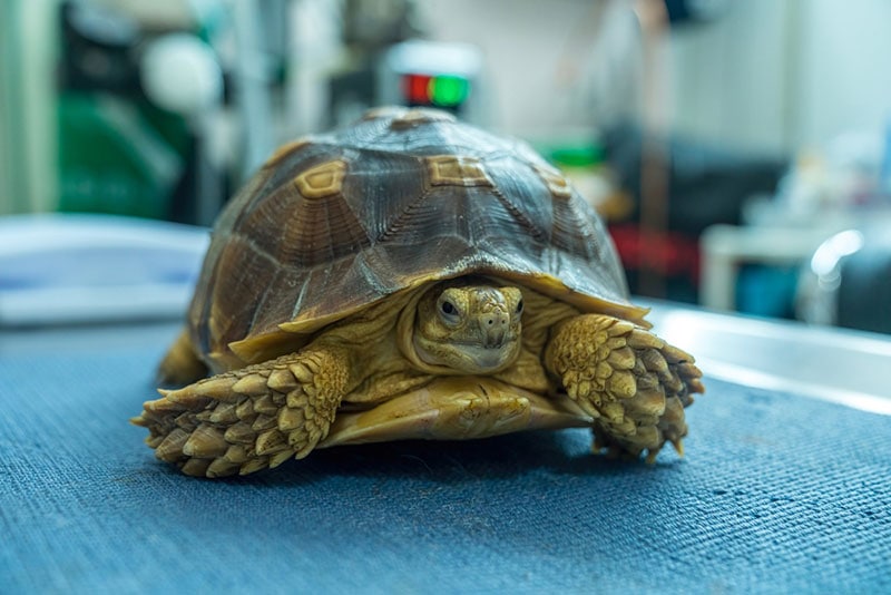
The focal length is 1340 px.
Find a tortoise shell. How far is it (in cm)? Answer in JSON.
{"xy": [393, 232], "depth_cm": 46.3}
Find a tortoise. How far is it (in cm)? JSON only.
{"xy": [409, 309], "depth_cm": 46.9}
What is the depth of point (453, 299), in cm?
44.8
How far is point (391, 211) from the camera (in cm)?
46.7
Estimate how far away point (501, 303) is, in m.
0.444
